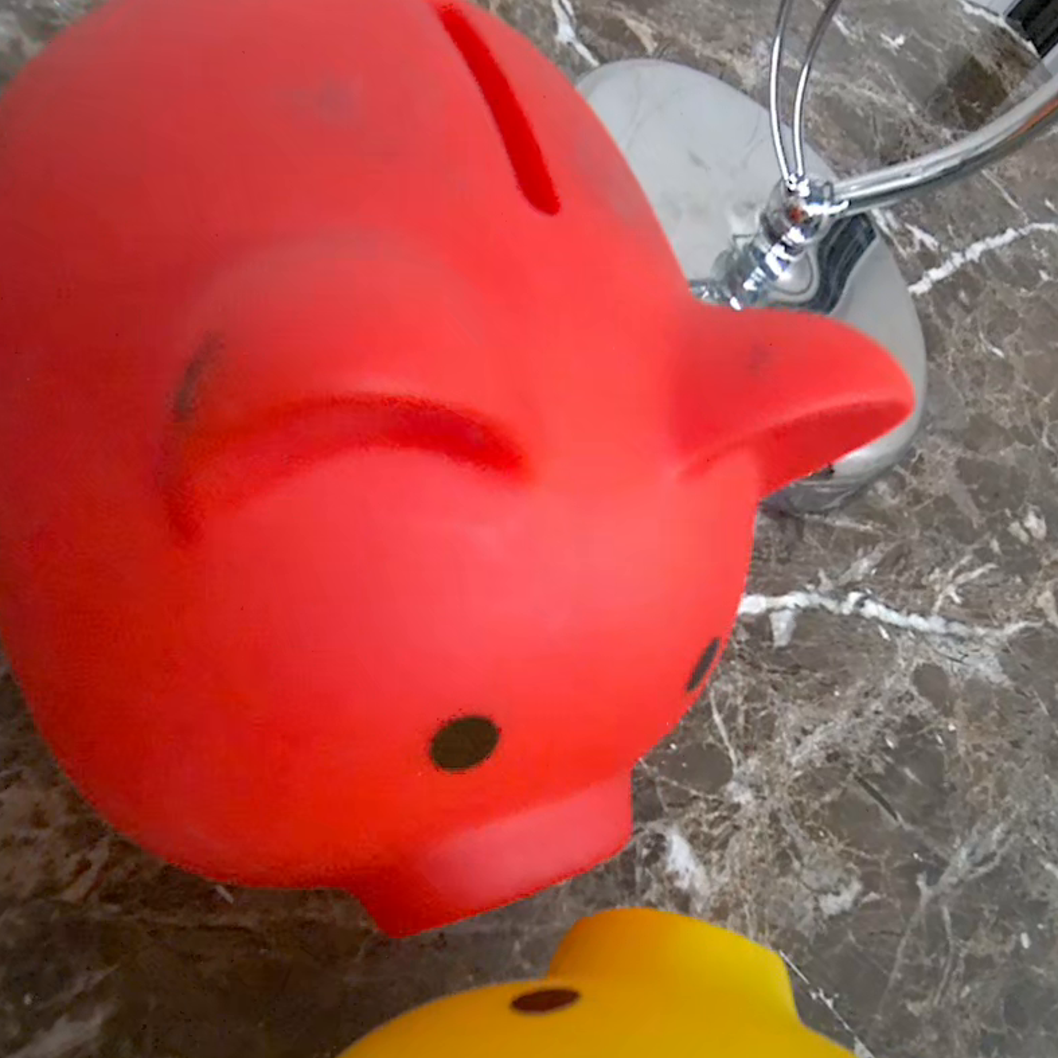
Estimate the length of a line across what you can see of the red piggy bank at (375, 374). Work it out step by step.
Actual size ≈ 9.6 cm
Edge pixels: (95, 804), (567, 82)
Size in the image = √((567 - 95)² + (804 - 82)²) = 863 px
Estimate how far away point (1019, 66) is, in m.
0.561
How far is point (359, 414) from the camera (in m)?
0.073
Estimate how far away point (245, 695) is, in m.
0.086
